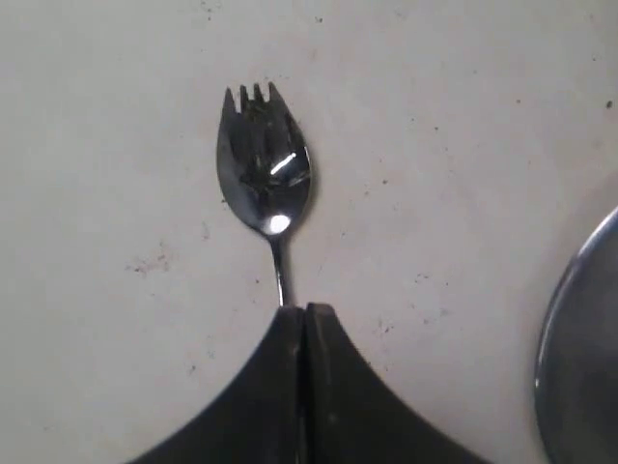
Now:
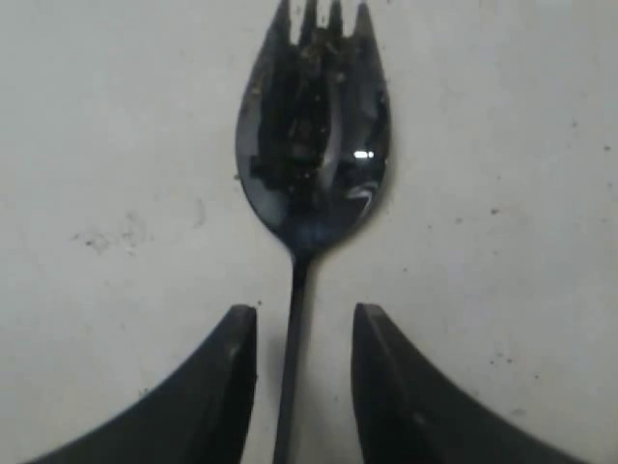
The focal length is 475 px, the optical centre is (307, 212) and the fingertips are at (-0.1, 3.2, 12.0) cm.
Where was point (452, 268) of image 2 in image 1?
[371, 224]
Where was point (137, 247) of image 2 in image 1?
[170, 264]
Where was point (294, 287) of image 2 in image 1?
[276, 263]
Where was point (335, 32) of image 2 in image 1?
[260, 100]
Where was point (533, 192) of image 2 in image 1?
[403, 164]
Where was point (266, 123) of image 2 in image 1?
[235, 161]
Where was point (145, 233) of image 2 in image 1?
[173, 253]
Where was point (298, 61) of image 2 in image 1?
[244, 121]
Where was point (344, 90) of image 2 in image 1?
[273, 130]
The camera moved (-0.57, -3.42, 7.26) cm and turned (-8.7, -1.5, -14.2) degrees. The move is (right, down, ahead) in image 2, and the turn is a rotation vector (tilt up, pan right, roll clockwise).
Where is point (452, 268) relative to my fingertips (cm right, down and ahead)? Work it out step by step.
Same point in image 1: (371, 224)
Lens distortion: small
With the camera's turn undone = (371, 224) rotated by (8.7, 1.5, 14.2) degrees = (388, 169)
Shift in y = 169 - 268 = -99 px
Pixels from centre = 169 - 212 = -43 px
Depth = (focal length * move down - pixels from centre * move ahead) / shift = (475 * (-3.42) - (-43) * 7.26) / (-99) = (-1624.5 - (-312.18)) / (-99) = -1312.32 / (-99) = 13.3 cm
Right of the camera = (x - centre x) * depth / focal length = (452 - 307) * 13.3 / 475 = 4.1 cm
Down from the camera = (y - centre y) * depth / focal length = (268 - 212) * 13.3 / 475 = 1.6 cm
From the fingertips = (right, down, depth) - fingertips = (4.1, 1.6, 13.3) - (-0.1, 3.2, 12.0) = (4.2, -1.6, 1.3) cm
Between the fingers? no
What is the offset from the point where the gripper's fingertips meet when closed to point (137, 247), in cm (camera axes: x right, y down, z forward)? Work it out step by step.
Same point in image 1: (170, 264)
Lens distortion: small
With the camera's turn undone = (170, 264) rotated by (8.7, 1.5, 14.2) degrees = (184, 159)
Shift in y = 159 - 247 = -88 px
Pixels from centre = 159 - 212 = -53 px
Depth = (focal length * move down - pixels from centre * move ahead) / shift = (475 * (-3.42) - (-53) * 7.26) / (-88) = (-1624.5 - (-384.78)) / (-88) = -1239.72 / (-88) = 14.1 cm
Right of the camera = (x - centre x) * depth / focal length = (137 - 307) * 14.1 / 475 = -5.0 cm
Down from the camera = (y - centre y) * depth / focal length = (247 - 212) * 14.1 / 475 = 1.0 cm
From the fingertips = (right, down, depth) - fingertips = (-5.0, 1.0, 14.1) - (-0.1, 3.2, 12.0) = (-4.9, -2.2, 2.1) cm
Between the fingers? no
